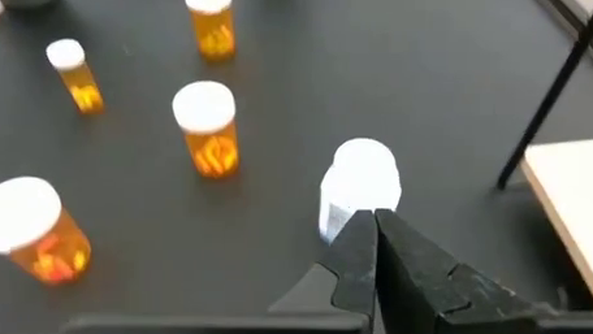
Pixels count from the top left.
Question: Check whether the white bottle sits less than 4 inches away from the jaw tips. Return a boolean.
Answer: False

